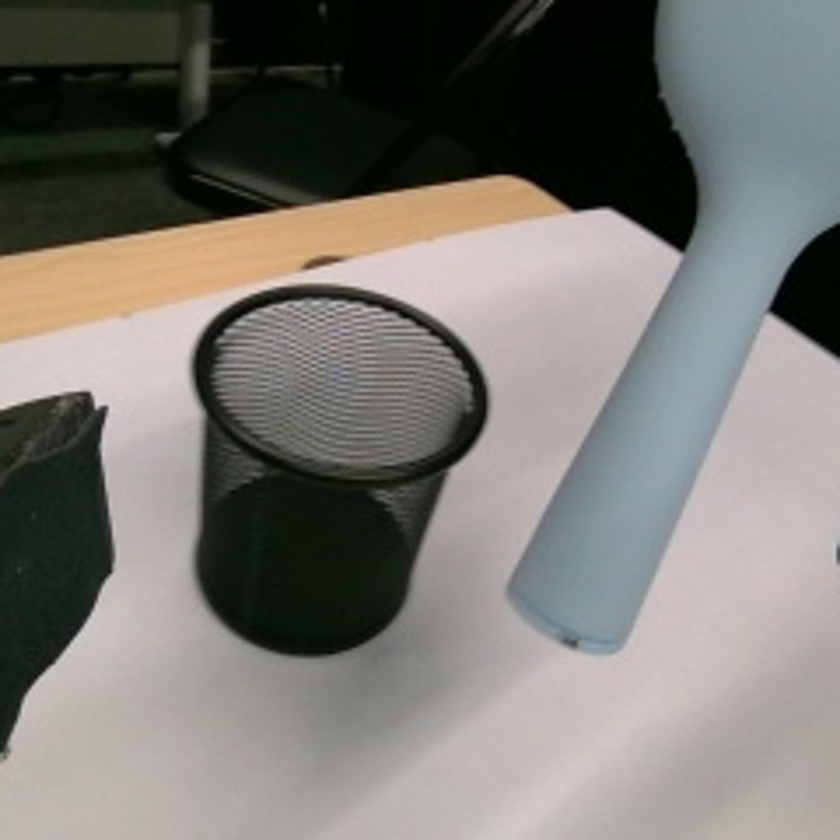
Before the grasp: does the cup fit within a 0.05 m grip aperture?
Nope

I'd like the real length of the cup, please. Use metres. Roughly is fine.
Approx. 0.13 m

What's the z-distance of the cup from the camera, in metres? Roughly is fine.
Approx. 0.28 m

